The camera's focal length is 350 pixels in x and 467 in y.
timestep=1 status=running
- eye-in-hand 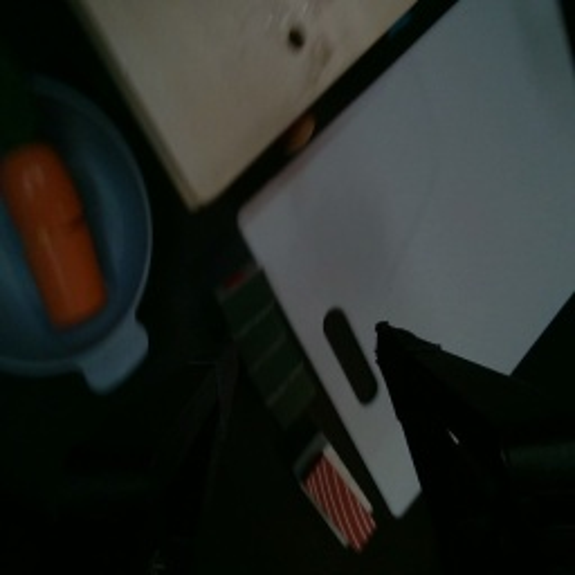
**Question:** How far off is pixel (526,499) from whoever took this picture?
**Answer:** 2.7 inches

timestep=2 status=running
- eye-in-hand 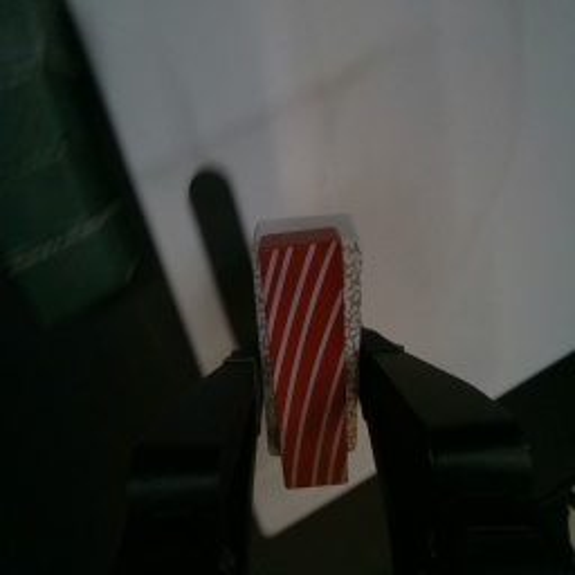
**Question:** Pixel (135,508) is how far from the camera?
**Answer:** 2.8 inches

